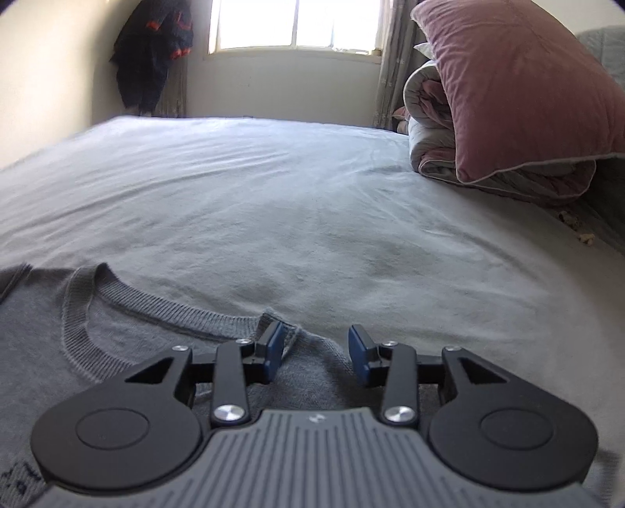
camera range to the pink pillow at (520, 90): 29.5 centimetres
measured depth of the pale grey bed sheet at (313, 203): 35.5 centimetres
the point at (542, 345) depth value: 16.9 centimetres
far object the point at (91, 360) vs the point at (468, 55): the point at (468, 55)
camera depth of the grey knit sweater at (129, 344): 15.0 centimetres
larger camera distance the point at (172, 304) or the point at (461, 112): the point at (461, 112)
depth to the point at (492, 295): 22.0 centimetres
